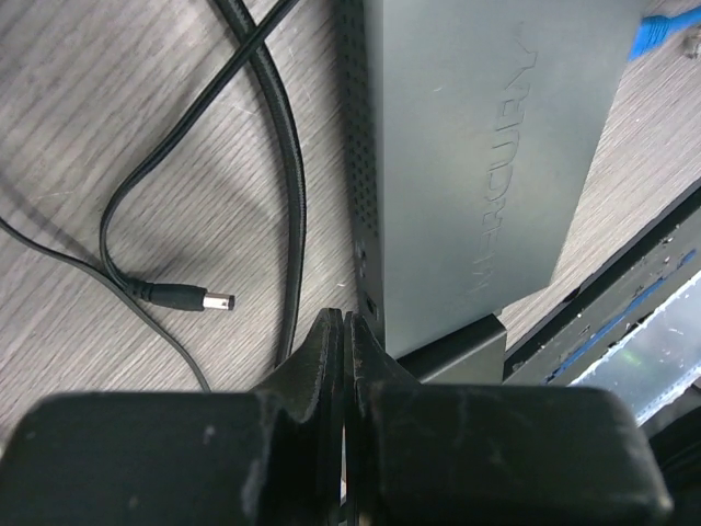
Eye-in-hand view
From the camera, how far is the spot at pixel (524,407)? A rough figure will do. That's 3 centimeters.
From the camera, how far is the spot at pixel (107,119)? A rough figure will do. That's 11 centimeters.
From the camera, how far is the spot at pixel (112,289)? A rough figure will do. That's 14 centimeters.
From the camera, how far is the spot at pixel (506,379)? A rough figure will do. That's 34 centimeters.
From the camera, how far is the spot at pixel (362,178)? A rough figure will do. That's 14 centimeters.
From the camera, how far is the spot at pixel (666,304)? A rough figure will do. That's 41 centimeters.
